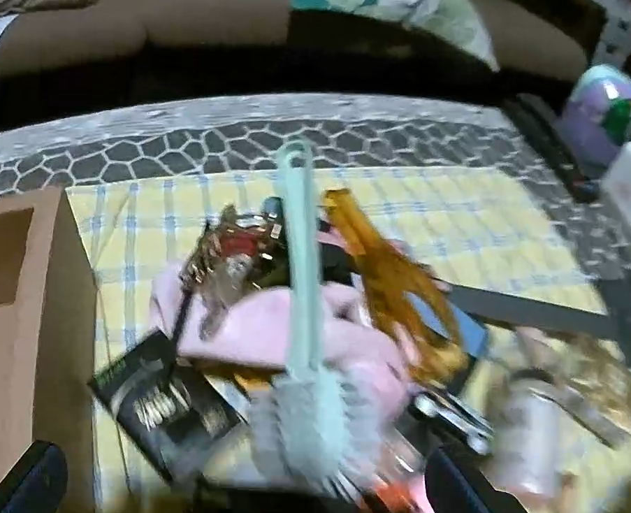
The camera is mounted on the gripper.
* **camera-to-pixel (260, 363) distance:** 19.8 centimeters.
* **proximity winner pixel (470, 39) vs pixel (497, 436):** Pixel (497, 436).
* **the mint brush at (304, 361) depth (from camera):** 18.7 centimeters.
